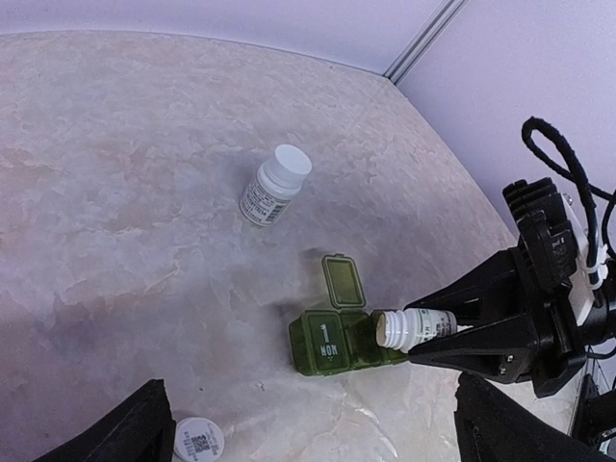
Question: Is the spot at x=198, y=387 out past 8 cm from the camera?
Answer: Yes

Question: From the camera's point of view, how much farther is the spot at x=258, y=195 than the spot at x=150, y=421? Give it in cm. Leave out the unit.
Answer: 15.7

Question: Report the depth value at the spot at x=355, y=114. Give it in cm. Leave out the unit.
Answer: 47.0

Question: Depth reading at the spot at x=423, y=271? Give it in cm. Leave out the unit.
Answer: 33.3

